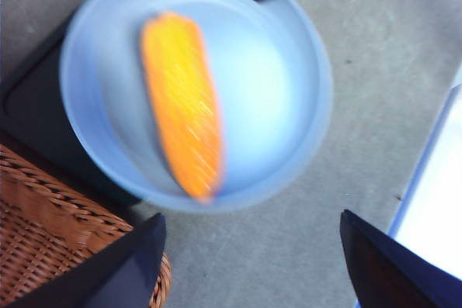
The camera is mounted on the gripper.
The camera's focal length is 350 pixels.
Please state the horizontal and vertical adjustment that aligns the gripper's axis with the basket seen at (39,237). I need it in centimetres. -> 17.9 cm to the left, then 11.0 cm down.
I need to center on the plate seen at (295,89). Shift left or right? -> Right.
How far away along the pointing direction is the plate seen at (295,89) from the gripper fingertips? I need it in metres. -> Around 0.209 m.
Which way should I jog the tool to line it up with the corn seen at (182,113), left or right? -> Left.
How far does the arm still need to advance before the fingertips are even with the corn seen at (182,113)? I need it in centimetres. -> Around 12.9 cm.
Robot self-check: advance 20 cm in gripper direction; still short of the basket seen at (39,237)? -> Nope.
